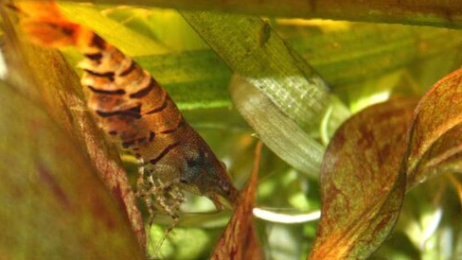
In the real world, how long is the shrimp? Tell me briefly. That's around 24 millimetres.
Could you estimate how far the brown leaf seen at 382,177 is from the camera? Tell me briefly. Maybe 84 millimetres.
